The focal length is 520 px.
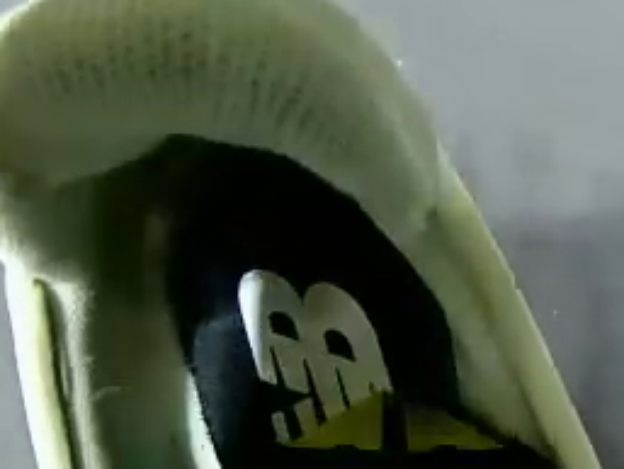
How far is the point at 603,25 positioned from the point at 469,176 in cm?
8.2

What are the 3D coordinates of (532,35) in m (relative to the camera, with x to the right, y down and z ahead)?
(0.074, -0.069, 0.156)

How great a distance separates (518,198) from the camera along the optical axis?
0.149 meters

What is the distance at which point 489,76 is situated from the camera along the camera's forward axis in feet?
0.507

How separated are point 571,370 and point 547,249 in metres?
0.040

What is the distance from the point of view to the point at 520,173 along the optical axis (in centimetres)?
15.0

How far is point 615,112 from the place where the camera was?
151 millimetres

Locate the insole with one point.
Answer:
[297, 343]

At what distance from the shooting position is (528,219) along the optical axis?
0.148m

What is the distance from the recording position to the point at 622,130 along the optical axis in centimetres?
15.0

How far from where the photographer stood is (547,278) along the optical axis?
14.6 centimetres

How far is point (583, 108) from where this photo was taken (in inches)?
5.97

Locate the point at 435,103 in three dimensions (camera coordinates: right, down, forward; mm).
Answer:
(38, -41, 154)

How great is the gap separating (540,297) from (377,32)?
0.328 feet

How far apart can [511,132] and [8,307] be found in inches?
7.01
